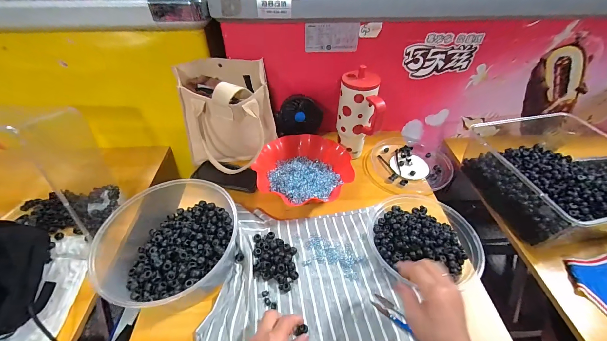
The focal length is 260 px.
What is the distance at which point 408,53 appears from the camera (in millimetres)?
645

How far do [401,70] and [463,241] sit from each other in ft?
1.442

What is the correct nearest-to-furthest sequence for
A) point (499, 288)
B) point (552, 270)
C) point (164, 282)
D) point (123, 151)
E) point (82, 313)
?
1. point (164, 282)
2. point (82, 313)
3. point (552, 270)
4. point (123, 151)
5. point (499, 288)

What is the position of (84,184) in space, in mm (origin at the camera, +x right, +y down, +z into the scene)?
(-517, 34, 610)

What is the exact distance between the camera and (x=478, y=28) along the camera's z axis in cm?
61.1

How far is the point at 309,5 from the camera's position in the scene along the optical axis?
1.836 ft

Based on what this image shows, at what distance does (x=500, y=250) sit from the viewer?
41.86 inches

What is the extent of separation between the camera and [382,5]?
1.855 feet

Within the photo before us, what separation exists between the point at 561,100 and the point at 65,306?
4.325 feet

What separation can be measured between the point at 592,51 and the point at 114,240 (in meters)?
1.249

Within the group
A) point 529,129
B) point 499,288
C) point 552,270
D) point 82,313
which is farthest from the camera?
point 499,288

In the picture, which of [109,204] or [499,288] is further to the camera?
[499,288]

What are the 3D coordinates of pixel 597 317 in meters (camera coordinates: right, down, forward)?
(0.545, 0.273, 0.480)

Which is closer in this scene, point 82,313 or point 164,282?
point 164,282

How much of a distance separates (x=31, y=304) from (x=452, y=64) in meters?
0.988

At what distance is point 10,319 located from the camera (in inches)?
15.81

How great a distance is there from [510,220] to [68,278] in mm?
939

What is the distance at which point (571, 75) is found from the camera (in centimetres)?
71.3

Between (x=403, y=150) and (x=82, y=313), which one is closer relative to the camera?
(x=82, y=313)

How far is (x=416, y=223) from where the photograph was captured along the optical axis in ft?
1.677

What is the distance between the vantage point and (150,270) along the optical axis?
1.399ft

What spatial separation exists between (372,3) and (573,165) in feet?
1.966

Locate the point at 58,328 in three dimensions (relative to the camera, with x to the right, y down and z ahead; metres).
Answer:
(-0.429, 0.276, 0.453)
